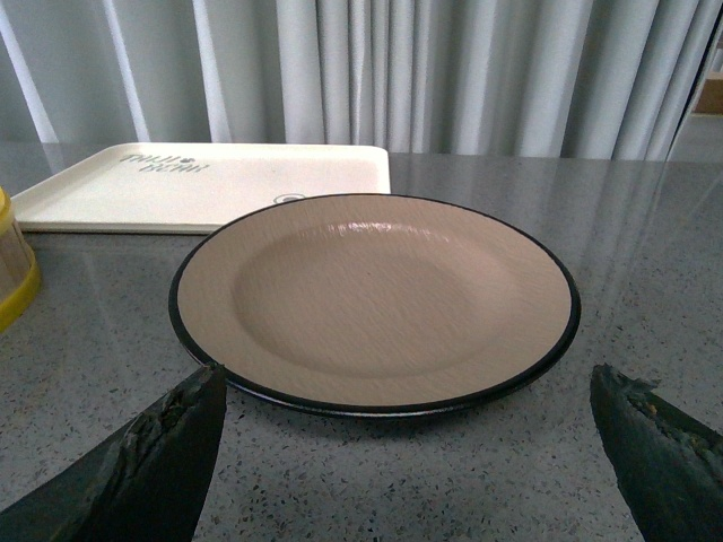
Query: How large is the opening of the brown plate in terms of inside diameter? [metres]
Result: Roughly 0.202 meters
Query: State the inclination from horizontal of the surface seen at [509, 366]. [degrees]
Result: Roughly 23 degrees
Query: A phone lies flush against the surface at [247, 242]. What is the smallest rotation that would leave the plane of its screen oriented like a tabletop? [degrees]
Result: Roughly 27 degrees
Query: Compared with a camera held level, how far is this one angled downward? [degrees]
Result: Roughly 30 degrees
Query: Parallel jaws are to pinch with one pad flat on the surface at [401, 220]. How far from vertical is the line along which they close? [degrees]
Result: Roughly 37 degrees
